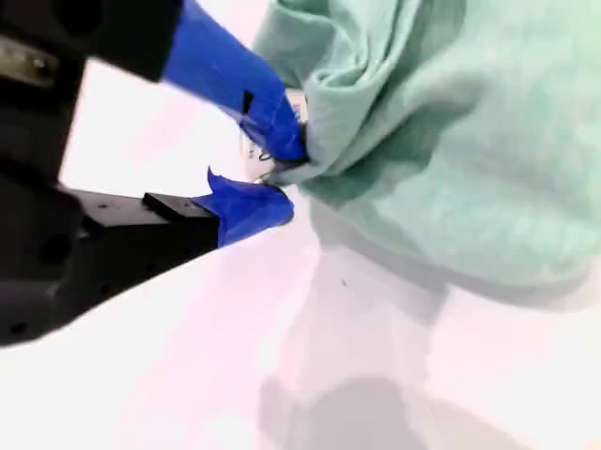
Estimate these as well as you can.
Distance from camera to point (505, 417): does it exceed 100 millimetres? No
please estimate depth for point (331, 436)
Use mm. A rough figure will do. Leave out the unit. 101
How far into the scene is point (493, 407), counting from the camera, in mm? A rough figure will do. Leave out the unit. 75
Point (356, 393) closer than point (561, 286)? No
Roughly how far is point (493, 407) from point (561, 286) in the actual scene, in mm? A rough figure will do. Leave out the unit. 28
Now find how far point (331, 436) is from point (505, 417). Use mm. A rough figure will do. Leave out the unit. 47
